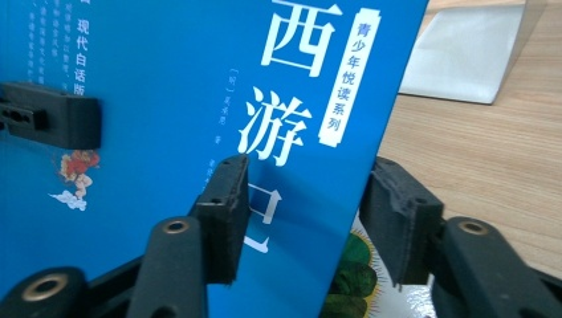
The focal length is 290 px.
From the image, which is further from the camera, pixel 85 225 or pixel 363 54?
pixel 85 225

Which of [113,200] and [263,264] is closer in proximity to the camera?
[263,264]

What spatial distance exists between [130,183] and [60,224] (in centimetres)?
5.2

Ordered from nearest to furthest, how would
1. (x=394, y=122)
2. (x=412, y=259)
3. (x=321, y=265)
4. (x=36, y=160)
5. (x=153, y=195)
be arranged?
1. (x=412, y=259)
2. (x=321, y=265)
3. (x=153, y=195)
4. (x=36, y=160)
5. (x=394, y=122)

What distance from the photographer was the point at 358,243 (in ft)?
0.525

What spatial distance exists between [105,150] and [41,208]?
2.02 inches

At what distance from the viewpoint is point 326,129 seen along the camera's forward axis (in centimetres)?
9.1

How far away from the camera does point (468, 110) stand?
206mm

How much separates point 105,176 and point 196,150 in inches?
1.95

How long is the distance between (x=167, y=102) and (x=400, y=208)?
8.7cm

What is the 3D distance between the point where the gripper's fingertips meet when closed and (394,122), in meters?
0.143

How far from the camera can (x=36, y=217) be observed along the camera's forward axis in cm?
14.1

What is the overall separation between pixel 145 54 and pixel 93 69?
1.03 inches

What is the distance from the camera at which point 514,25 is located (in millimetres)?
239

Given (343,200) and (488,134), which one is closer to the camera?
(343,200)

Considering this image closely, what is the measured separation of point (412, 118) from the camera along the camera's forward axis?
0.723ft

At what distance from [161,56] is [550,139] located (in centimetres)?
21.5

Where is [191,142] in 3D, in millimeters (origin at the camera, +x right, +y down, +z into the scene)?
(-33, -6, 106)

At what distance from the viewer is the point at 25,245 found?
0.481 ft

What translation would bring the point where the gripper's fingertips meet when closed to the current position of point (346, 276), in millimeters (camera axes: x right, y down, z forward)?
(25, 54, 37)

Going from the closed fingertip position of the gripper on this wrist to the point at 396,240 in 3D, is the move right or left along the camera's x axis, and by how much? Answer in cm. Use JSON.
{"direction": "right", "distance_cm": 2.2}

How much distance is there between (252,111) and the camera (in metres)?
0.097

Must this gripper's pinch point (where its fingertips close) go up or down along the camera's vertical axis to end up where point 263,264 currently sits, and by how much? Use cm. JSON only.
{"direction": "down", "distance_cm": 3.0}

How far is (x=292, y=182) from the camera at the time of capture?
9.6cm

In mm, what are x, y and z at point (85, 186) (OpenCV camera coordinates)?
(-89, 13, 130)

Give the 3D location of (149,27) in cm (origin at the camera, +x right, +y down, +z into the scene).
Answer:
(-4.9, -4.9, 10.6)

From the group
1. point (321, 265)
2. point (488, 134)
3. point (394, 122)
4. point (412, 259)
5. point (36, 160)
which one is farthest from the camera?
point (394, 122)
